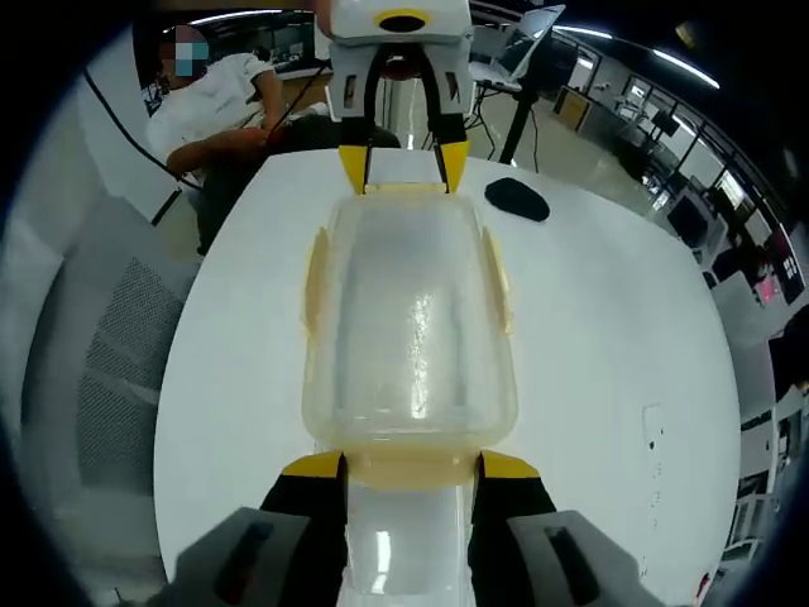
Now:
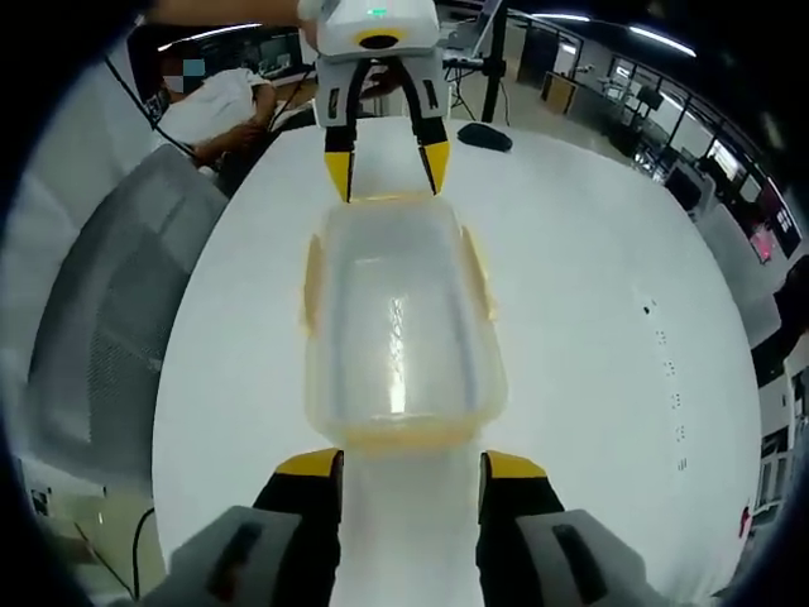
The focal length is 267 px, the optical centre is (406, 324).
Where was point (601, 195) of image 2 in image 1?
[634, 283]
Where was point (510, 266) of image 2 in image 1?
[530, 426]
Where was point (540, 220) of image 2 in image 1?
[572, 345]
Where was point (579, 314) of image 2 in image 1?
[587, 471]
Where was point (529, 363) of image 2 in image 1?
hidden
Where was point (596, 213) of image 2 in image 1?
[628, 316]
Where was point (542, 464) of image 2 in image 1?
hidden
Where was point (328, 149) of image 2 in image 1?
moved
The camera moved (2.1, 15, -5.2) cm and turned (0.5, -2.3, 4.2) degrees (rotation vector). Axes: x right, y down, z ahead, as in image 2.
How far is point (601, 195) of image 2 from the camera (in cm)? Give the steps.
Same point in image 1: (634, 283)
Lens distortion: too large to triangulate
Depth by eye ≈ 35.8 cm
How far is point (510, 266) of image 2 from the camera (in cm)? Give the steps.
Same point in image 1: (530, 426)
Lens distortion: too large to triangulate
Depth by eye ≈ 26.3 cm
